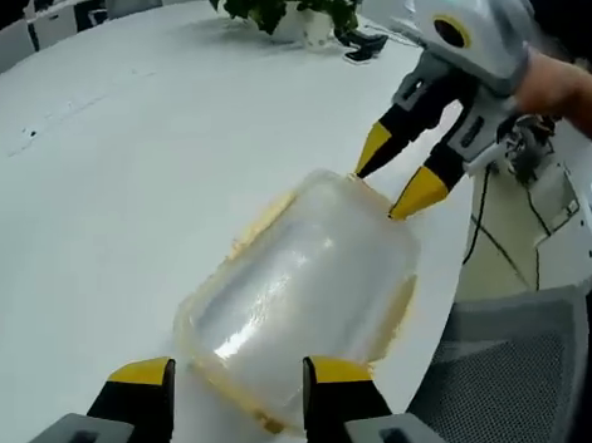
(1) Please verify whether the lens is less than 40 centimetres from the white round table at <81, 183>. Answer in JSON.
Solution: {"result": true}
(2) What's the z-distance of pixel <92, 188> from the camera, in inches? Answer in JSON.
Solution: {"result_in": 8.8}
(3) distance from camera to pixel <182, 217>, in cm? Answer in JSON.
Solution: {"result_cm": 23.6}
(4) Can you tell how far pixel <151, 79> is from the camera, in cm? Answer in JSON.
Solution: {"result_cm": 36.0}
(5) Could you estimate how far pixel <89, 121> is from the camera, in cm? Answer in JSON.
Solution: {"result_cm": 27.8}
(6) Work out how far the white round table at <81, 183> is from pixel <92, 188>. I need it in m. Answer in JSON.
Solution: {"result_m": 0.020}
